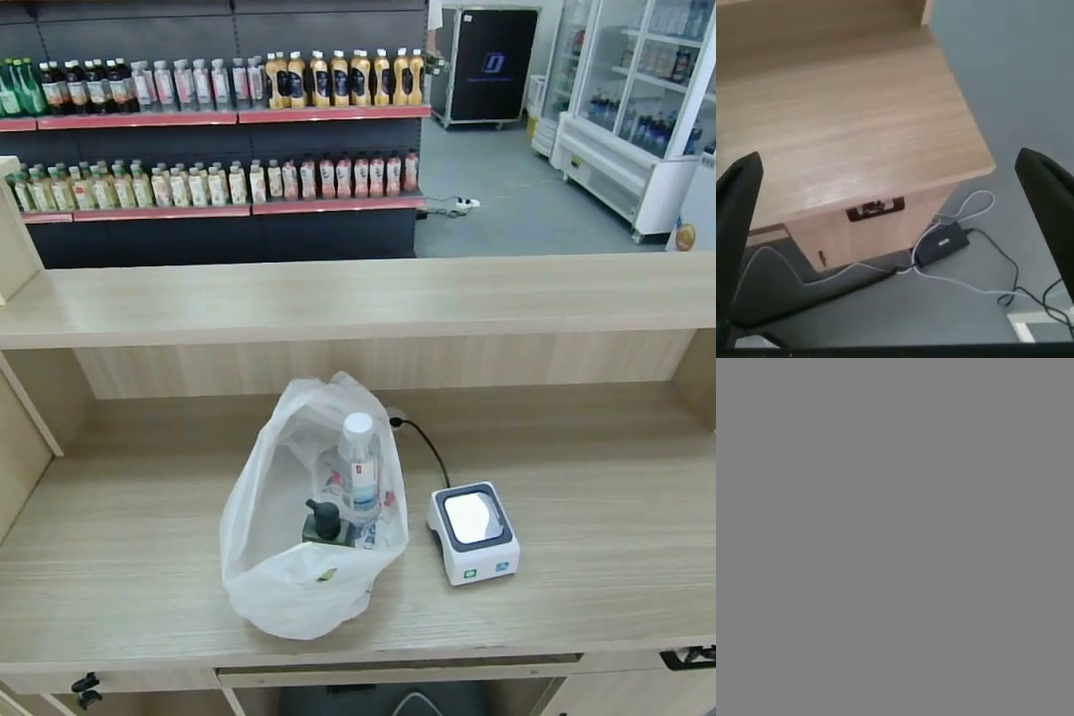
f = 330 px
If you measured from the camera, how much farther would the spot at (1008, 33) be than the floor seen at (975, 281)? Tell me briefly.
Answer: 49.2cm farther.
If you measured from the camera, how much farther would the spot at (933, 310) be than the spot at (875, 92)? Tell me briefly.
Answer: 52.8cm farther.
Need the farther of the spot at (1014, 98) and the spot at (740, 58) from the camera. Answer in a sentence.
Answer: The spot at (1014, 98) is farther.
What's the distance to the spot at (873, 176) from the camera position? Tell me briefly.
Answer: Estimated at 52.3cm.
How much distance separates the camera from the spot at (918, 147)? Answer in a sentence.
Answer: It's roughly 55.5cm from the lens.
Estimate the true distance between the spot at (875, 92) and the floor seen at (975, 281). Tell me briefly.
Answer: Straight line: 84.3cm.
how far away is the spot at (933, 310) from the spot at (1008, 33)
Answer in a sentence.
Answer: My estimate is 136.1cm.
